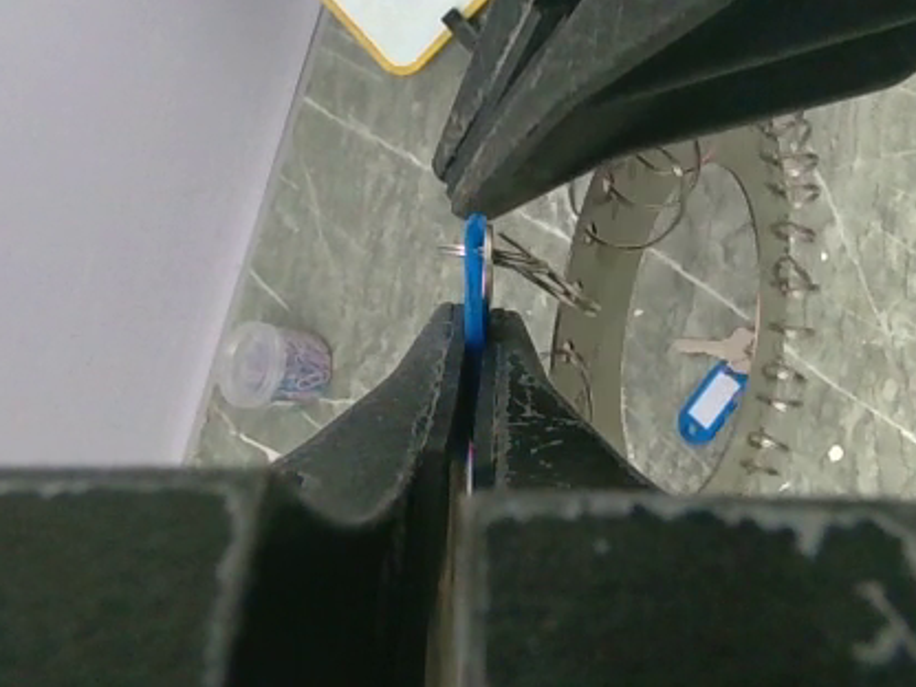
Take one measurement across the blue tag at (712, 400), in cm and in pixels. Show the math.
Real size ~ 4.5 cm
Opposite edges: (686, 438), (734, 370)
Size in the image = sqrt((734 - 686)**2 + (438 - 370)**2) = 83 px
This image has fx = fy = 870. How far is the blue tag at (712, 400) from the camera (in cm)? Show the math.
Distance = focal length * real size / size in the image = 870 * 4.5 / 83 = 47.2 cm
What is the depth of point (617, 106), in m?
0.130
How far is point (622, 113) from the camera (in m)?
0.135
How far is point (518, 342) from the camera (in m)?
0.122
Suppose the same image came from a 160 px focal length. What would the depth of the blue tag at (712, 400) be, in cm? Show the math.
Distance = focal length * real size / size in the image = 160 * 4.5 / 83 = 8.7 cm
